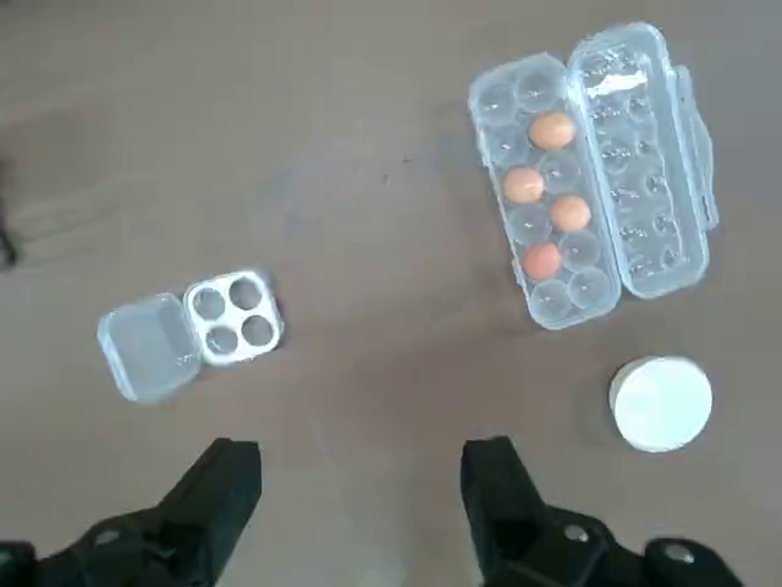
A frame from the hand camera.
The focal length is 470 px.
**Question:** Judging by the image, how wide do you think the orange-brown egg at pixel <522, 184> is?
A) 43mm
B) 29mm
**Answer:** A)

